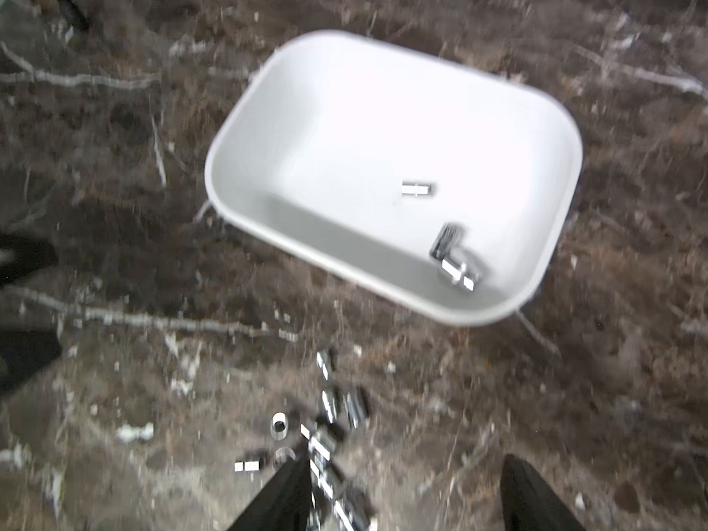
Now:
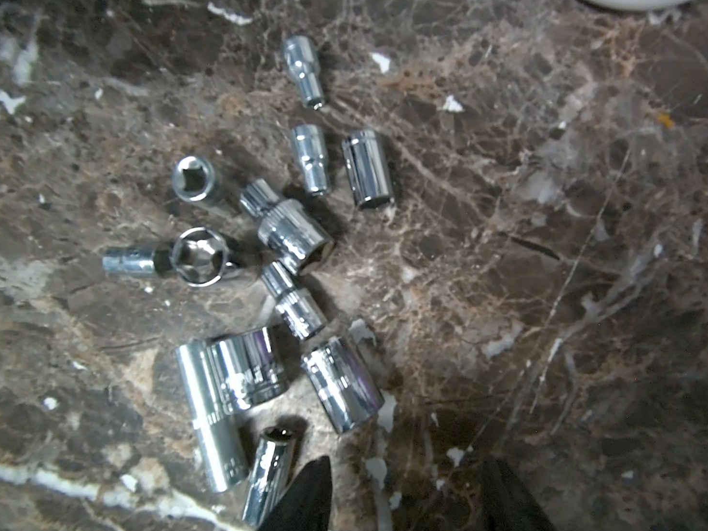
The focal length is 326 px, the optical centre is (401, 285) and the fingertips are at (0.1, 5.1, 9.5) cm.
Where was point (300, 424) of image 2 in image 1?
out of view
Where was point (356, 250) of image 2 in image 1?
[353, 443]
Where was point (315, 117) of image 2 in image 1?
[329, 380]
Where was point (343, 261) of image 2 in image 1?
[347, 450]
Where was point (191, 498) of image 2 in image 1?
out of view
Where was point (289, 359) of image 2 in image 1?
[324, 506]
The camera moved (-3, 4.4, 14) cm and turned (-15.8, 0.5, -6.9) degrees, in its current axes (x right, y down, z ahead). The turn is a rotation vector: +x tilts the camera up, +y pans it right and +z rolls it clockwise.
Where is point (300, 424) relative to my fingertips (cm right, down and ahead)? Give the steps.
Match in image 1: out of view, so can't triangulate
Depth ≈ 11.1 cm
Right of the camera ≈ -3.5 cm
Down from the camera ≈ 4.4 cm
From the fingertips = (right, down, depth) − fingertips = (-3.5, 4.4, 11.1) − (0.1, 5.1, 9.5) = (-3.6, -0.7, 1.6) cm
Would the fingertips close on that exact spot? no
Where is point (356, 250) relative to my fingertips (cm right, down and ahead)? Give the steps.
Match in image 1: (353, 443)
Lens distortion: small, but non-square pixels can throw off triangulation
Depth ≈ 11.2 cm
Right of the camera = (x − centre x) × depth ÷ focal length = (356 − 401) × 11.2 ÷ 326 = -1.5 cm
Down from the camera = (y − centre y) × depth ÷ focal length = (250 − 285) × 11.2 ÷ 326 = -1.2 cm
From the fingertips = (right, down, depth) − fingertips = (-1.5, -1.2, 11.2) − (0.1, 5.1, 9.5) = (-1.6, -6.3, 1.7) cm
Would the fingertips close on that exact spot? no
